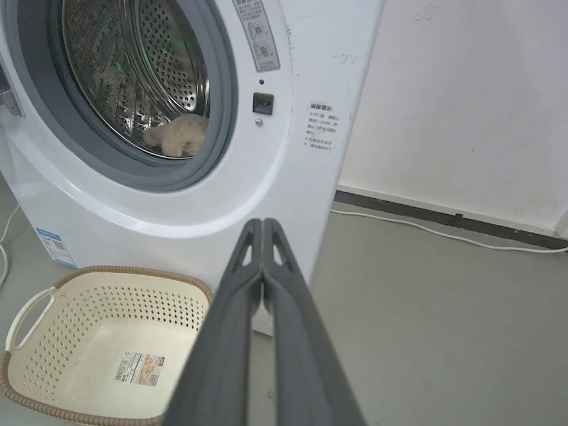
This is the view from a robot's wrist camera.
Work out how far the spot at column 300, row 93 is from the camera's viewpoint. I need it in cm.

28.2 centimetres

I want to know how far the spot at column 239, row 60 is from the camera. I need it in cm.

29.5 centimetres

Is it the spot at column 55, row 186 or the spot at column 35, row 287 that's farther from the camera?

the spot at column 35, row 287

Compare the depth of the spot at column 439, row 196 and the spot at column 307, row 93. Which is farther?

the spot at column 439, row 196

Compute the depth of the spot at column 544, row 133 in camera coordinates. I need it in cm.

73.2 centimetres

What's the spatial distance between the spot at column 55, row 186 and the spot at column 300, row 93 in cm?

46.7 centimetres

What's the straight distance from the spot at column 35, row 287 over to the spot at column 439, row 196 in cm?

110.3 centimetres

